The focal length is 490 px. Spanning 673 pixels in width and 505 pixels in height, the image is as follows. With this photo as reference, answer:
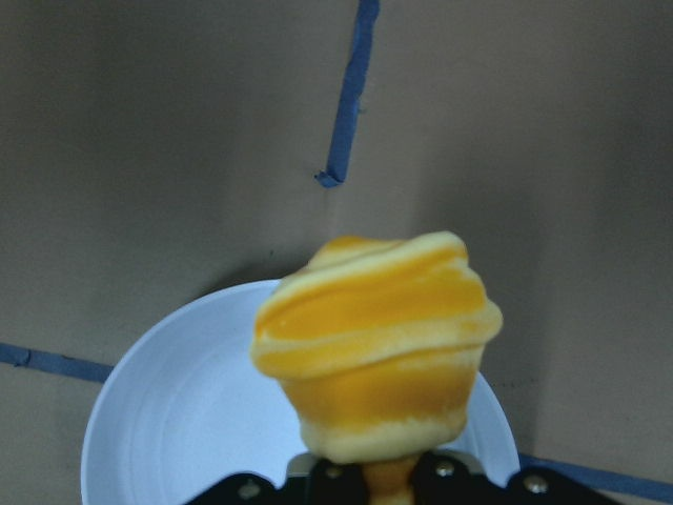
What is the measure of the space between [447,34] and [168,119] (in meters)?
0.134

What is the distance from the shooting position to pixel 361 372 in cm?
10.2

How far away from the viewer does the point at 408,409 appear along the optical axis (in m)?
0.103

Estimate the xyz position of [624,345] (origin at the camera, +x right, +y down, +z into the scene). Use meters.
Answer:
(0.135, 0.044, 0.231)

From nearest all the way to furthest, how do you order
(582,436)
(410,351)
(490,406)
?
(410,351), (490,406), (582,436)

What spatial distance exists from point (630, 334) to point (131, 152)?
0.252m

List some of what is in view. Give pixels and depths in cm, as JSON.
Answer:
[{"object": "blue plate", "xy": [178, 421], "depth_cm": 23.8}]

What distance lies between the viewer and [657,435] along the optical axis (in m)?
0.235

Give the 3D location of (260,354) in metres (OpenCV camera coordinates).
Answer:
(-0.018, 0.023, 0.112)

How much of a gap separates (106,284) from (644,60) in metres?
0.272

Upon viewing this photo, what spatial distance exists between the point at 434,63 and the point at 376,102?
31mm

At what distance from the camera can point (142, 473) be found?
0.237 metres

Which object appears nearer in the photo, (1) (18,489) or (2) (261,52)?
(2) (261,52)

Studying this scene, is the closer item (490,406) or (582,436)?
(490,406)

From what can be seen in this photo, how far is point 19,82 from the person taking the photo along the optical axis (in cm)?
23.2

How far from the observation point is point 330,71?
0.737 ft

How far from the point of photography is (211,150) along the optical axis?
9.09 inches

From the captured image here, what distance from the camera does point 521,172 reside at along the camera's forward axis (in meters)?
0.225
